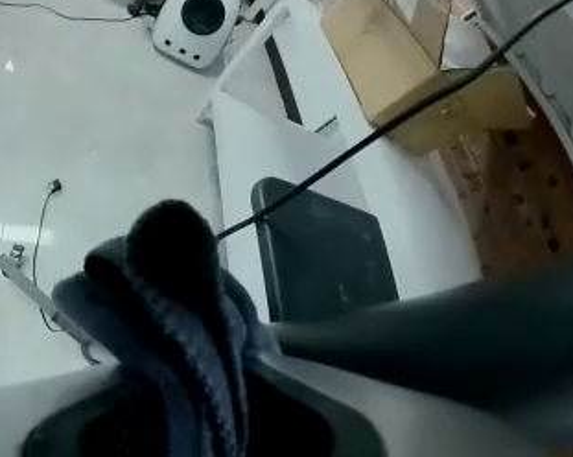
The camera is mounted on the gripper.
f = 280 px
please estimate depth for the surface at <32, 244> 0.506 meters.
Find the real distance, not the image one, between the tv stand at <409, 205> and the surface at <135, 15>. 1.477 meters.
The surface at <247, 11> from the surface at <262, 0>, distance? 0.149 meters.
How far does the tv stand at <409, 205> lie from the point of view of this shot? 0.504 meters.
i need the depth for the surface at <164, 83> 1.002 meters.
